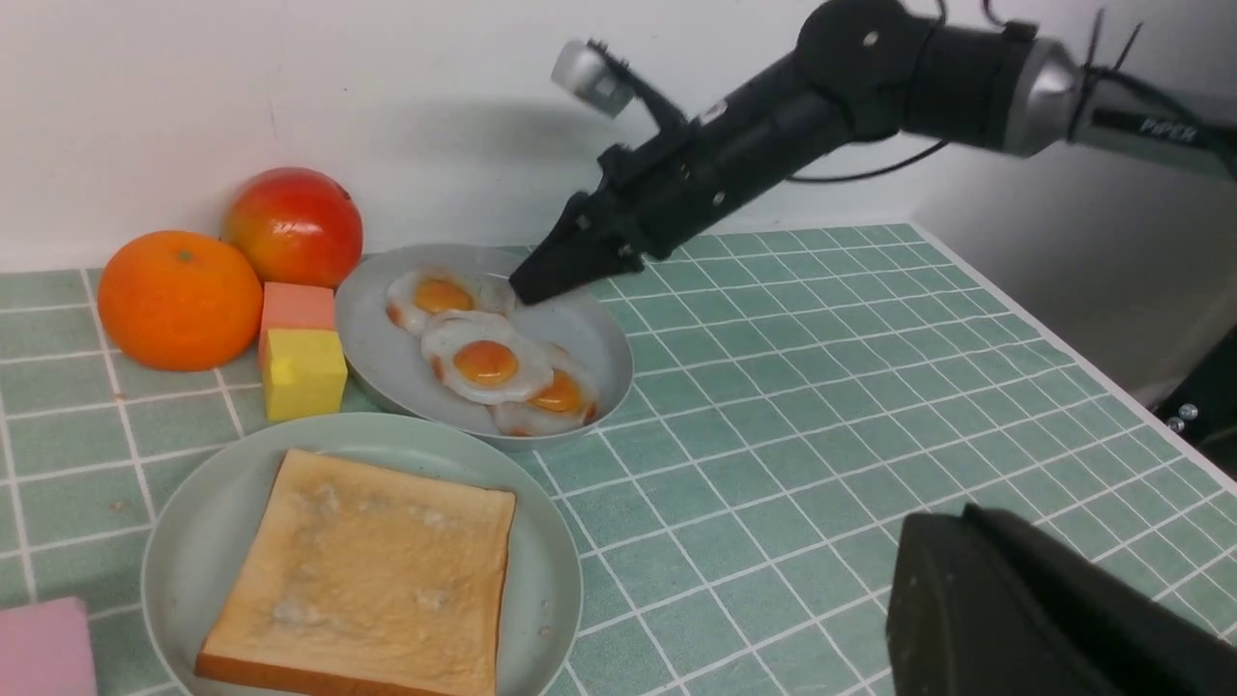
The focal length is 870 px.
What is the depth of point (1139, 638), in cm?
8.0
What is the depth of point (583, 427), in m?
0.492
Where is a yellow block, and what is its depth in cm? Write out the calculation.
Pixel: (306, 368)
Endpoints: (304, 330), (304, 416)
Apparent size = 416 - 330 = 86 px
Real size: about 4.5 cm
Distance = focal length * real size / apparent size = 870 * 4.5 / 86 = 45.5 cm
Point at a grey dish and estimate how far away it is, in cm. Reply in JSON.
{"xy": [568, 322], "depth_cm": 58.7}
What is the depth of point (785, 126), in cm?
43.8
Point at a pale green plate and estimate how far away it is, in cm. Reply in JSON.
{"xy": [213, 513], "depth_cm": 39.2}
